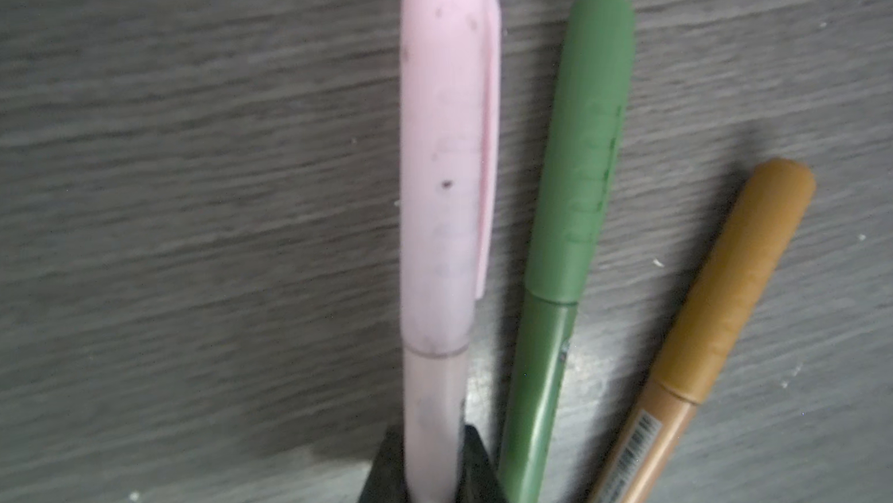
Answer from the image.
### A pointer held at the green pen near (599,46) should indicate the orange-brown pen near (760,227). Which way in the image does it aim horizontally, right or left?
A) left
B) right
B

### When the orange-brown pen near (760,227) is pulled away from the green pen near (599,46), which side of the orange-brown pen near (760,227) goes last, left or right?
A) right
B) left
B

